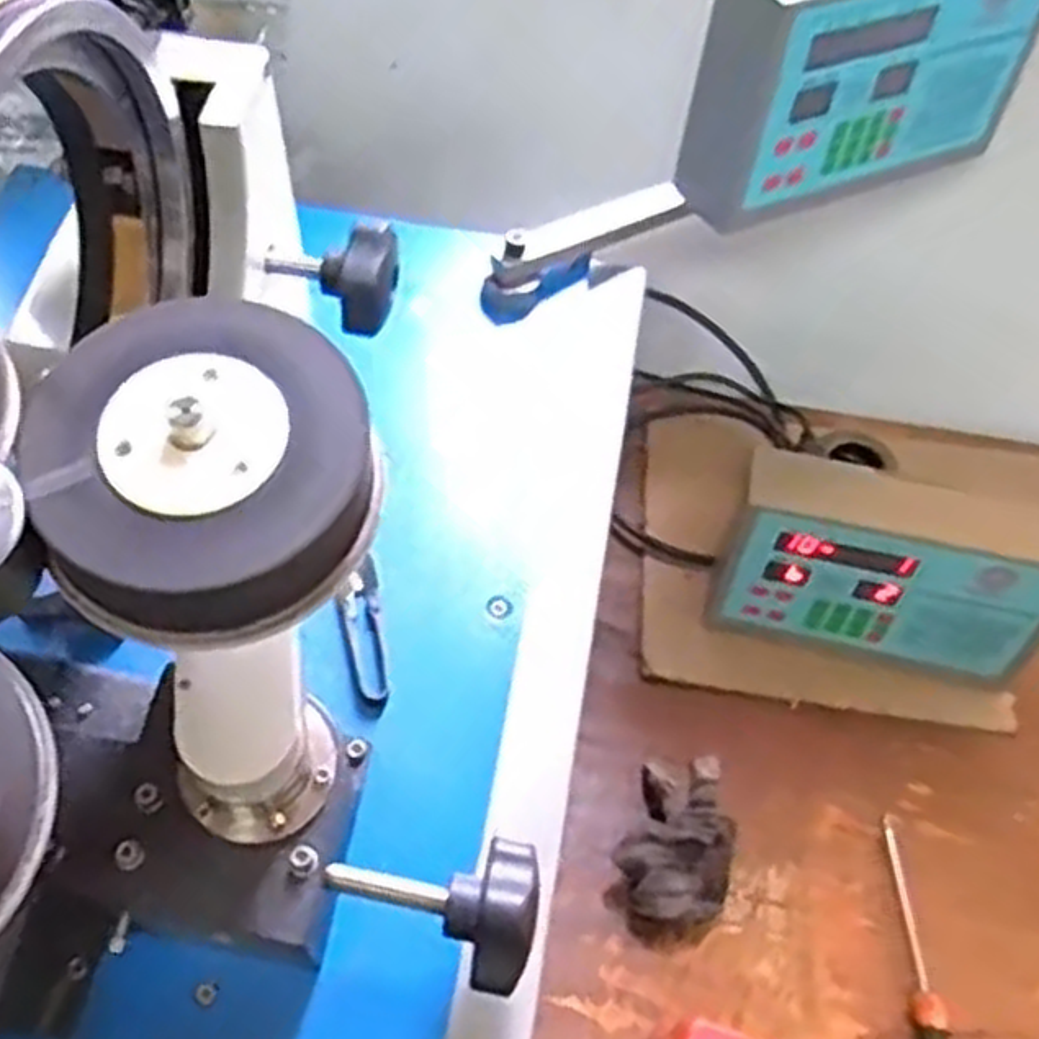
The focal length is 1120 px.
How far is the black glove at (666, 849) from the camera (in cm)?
75.0
